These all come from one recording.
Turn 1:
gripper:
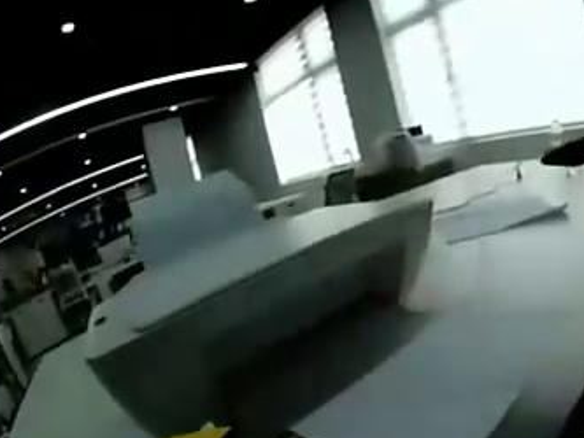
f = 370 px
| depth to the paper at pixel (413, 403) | 23.4 cm. |
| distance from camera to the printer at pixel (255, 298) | 31.5 cm. |
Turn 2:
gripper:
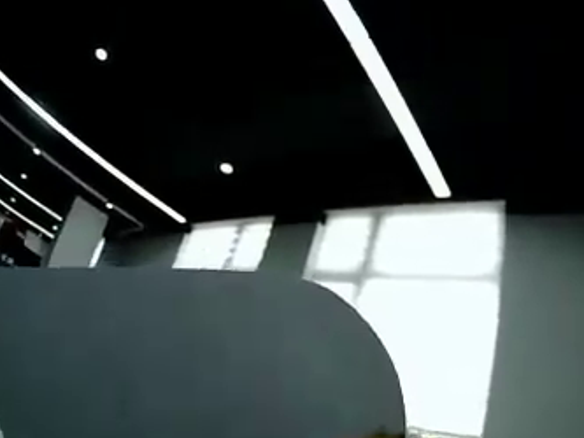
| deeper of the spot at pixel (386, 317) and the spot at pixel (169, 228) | The spot at pixel (169, 228). |
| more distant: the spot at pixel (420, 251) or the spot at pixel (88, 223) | The spot at pixel (88, 223). |
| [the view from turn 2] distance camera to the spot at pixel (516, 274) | 225.0 cm. |
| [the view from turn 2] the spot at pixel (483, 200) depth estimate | 274.2 cm. |
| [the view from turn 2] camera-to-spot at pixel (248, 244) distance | 419.3 cm. |
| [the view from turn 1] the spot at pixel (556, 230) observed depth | 56.2 cm. |
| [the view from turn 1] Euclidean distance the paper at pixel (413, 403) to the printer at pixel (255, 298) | 15.7 cm. |
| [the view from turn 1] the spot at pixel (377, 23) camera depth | 293.7 cm. |
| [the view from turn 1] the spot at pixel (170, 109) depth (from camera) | 578.9 cm. |
